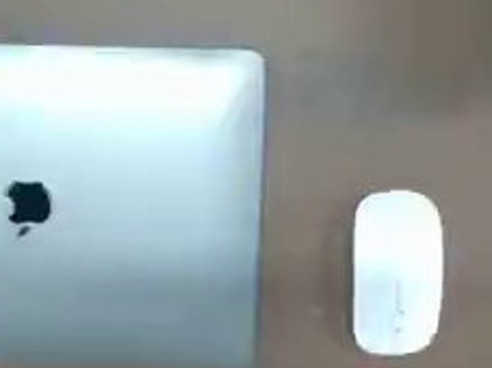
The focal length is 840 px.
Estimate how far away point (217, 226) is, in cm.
56.2
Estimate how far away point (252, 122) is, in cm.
55.1
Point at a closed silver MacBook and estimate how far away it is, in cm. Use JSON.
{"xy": [31, 204], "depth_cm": 55.8}
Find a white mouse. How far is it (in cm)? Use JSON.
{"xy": [395, 273], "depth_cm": 55.8}
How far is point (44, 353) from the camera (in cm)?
57.8
